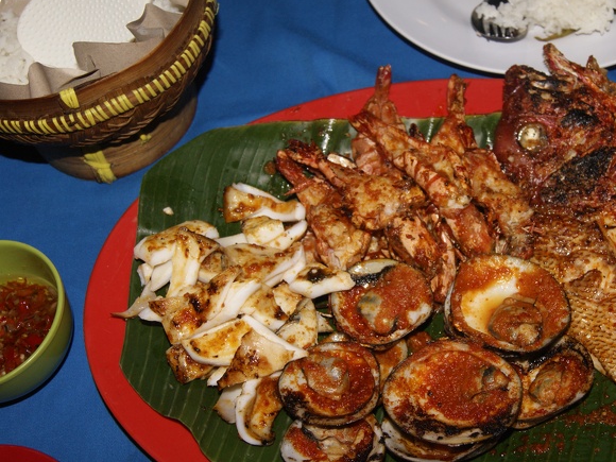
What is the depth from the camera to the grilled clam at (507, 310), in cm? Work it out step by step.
Opposite edges: (444, 304), (569, 304)
True size across the view ≈ 6.9 cm
Size in the image = 569 - 444 = 125 px
Focal length ≈ 980 px
Depth = focal length * true size / size in the image = 980 * 6.9 / 125 = 54.1 cm
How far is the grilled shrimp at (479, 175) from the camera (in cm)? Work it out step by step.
Opposite edges: (447, 92), (531, 254)
True size across the view ≈ 11.2 cm
Size in the image = sqrt((531 - 447)^2 + (254 - 92)^2) = 182 px
Depth = focal length * true size / size in the image = 980 * 11.2 / 182 = 60.3 cm
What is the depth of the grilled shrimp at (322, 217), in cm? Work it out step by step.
Opposite edges: (276, 153), (359, 261)
True size across the view ≈ 8.3 cm
Size in the image = sqrt((359 - 276)^2 + (261 - 153)^2) = 136 px
Depth = focal length * true size / size in the image = 980 * 8.3 / 136 = 59.8 cm
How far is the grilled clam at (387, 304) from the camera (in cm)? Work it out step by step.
Opposite edges: (334, 318), (431, 289)
True size across the view ≈ 5.7 cm
Size in the image = sqrt((431 - 334)^2 + (318 - 289)^2) = 101 px
Depth = focal length * true size / size in the image = 980 * 5.7 / 101 = 55.3 cm
